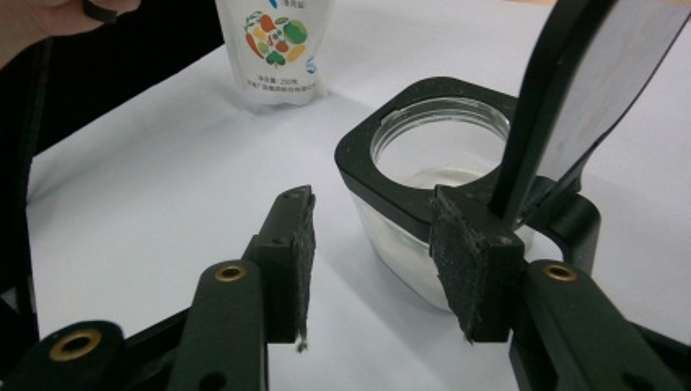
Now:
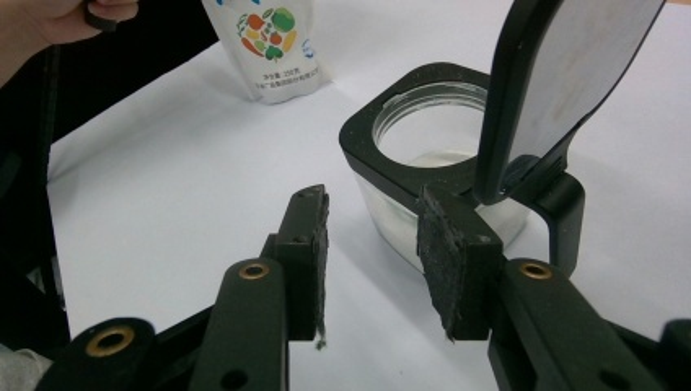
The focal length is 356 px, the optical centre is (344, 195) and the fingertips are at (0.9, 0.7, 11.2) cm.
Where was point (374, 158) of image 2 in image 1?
[370, 177]
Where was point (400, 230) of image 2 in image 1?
[399, 254]
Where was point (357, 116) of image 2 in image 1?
[355, 132]
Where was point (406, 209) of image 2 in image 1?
[406, 232]
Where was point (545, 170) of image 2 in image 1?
[560, 193]
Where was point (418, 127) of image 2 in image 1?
[416, 144]
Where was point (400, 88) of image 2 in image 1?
[399, 103]
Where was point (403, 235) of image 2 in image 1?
[403, 258]
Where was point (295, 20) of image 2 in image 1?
[308, 36]
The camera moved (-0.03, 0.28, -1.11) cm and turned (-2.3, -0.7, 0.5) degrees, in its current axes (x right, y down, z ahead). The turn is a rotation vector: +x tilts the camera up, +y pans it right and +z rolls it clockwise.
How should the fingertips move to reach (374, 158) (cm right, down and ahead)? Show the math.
Match in image 1: (370, 177)
Lens distortion: small
Corrected for the turn = (370, 177) rotated by (2.3, 0.7, -0.5) degrees = (374, 162)
Shift in y = 162 - 158 = 4 px, too small to triangulate
Depth: about 15.0 cm
Right of the camera = (x - centre x) * depth / focal length = (374 - 344) * 15.0 / 356 = 1.3 cm
Down from the camera = (y - centre y) * depth / focal length = (158 - 195) * 15.0 / 356 = -1.6 cm
From the fingertips = (right, down, depth) - fingertips = (1.3, -1.6, 15.0) - (0.9, 0.7, 11.2) = (0.4, -2.3, 3.8) cm
Between the fingers? no
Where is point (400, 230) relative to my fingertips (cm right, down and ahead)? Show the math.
Match in image 1: (399, 254)
Lens distortion: small
Corrected for the turn = (399, 254) rotated by (2.3, 0.7, -0.5) degrees = (404, 239)
Shift in y = 239 - 230 = 9 px, too small to triangulate
Depth: about 18.7 cm
Right of the camera = (x - centre x) * depth / focal length = (400 - 344) * 18.7 / 356 = 2.9 cm
Down from the camera = (y - centre y) * depth / focal length = (230 - 195) * 18.7 / 356 = 1.8 cm
From the fingertips = (right, down, depth) - fingertips = (2.9, 1.8, 18.7) - (0.9, 0.7, 11.2) = (2.0, 1.1, 7.5) cm
Between the fingers? no
